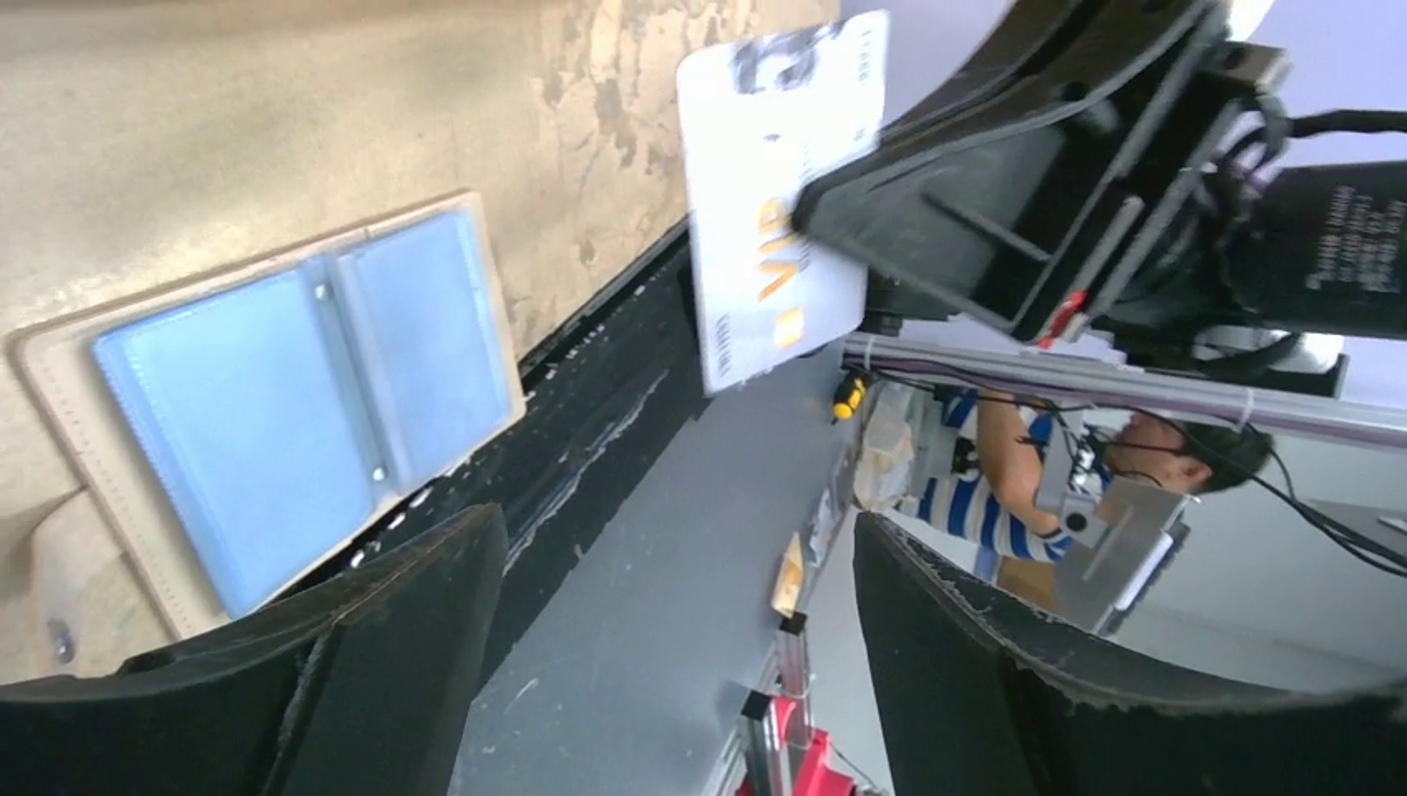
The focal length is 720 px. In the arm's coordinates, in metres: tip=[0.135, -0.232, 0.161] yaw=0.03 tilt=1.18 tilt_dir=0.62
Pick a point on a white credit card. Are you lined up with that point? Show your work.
White credit card: pixel (778, 92)
Spot straight below the gripper: (237, 416)
Gap right in the picture ≈ 0.043 m
Gap up in the picture ≈ 0.087 m
Picture right, in the arm's axes = (cos(yaw), sin(yaw)) = (cos(0.03), sin(0.03)) = (1.000, 0.030)
Picture up, in the arm's axes = (-sin(yaw), cos(yaw)) = (-0.030, 1.000)
Move = gap right × picture right + gap up × picture up = 0.043 × (1.000, 0.030) + 0.087 × (-0.030, 1.000) = (0.040, 0.088) m
New position = tip + move = (0.135, -0.232) + (0.040, 0.088) = (0.175, -0.144) m
Length of the move = √(0.040² + 0.088²) = 0.097 m
Lined up (within 0.02 m)? 0.097 ≥ 0.02, so no
